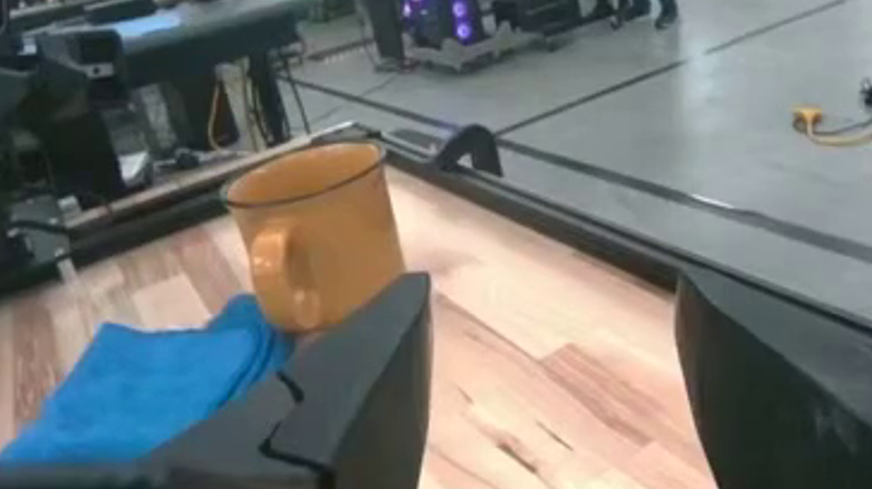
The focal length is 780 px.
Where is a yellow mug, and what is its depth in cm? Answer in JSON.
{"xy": [310, 204], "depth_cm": 47.3}
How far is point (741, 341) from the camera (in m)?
0.08
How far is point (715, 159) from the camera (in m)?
3.02
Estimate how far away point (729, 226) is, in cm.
249.2
